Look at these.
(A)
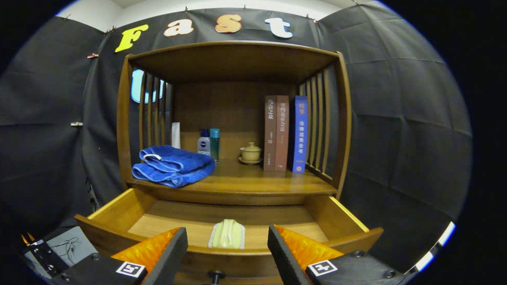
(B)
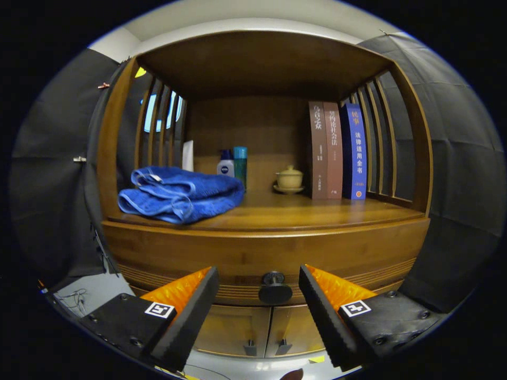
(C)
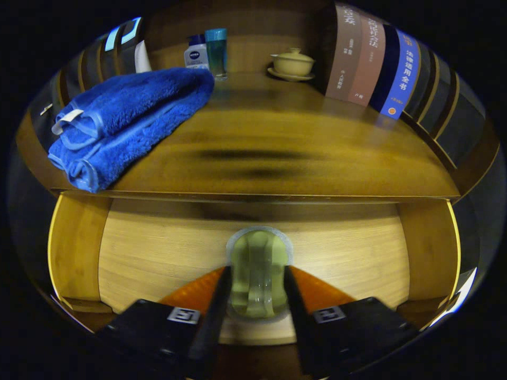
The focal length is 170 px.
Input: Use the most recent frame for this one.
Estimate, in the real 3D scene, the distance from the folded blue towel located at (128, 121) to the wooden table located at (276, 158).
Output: ~123 mm
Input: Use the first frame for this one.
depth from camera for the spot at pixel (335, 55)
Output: 346 mm, roughly.
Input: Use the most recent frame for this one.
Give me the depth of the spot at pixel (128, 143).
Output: 102 mm.
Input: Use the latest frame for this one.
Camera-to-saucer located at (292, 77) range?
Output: It's 227 mm away.
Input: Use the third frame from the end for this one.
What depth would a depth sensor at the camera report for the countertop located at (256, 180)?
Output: Approximately 435 mm.
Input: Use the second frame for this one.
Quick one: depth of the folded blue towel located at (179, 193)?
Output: Maybe 228 mm.
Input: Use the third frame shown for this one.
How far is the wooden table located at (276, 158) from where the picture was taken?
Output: Roughly 119 mm from the viewpoint.
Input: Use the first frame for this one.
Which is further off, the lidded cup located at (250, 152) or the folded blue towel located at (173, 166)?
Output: It's the lidded cup.
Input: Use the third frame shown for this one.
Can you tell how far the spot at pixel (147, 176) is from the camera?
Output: 110 mm from the camera.
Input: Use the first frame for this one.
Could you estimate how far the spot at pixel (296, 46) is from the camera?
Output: Roughly 341 mm.
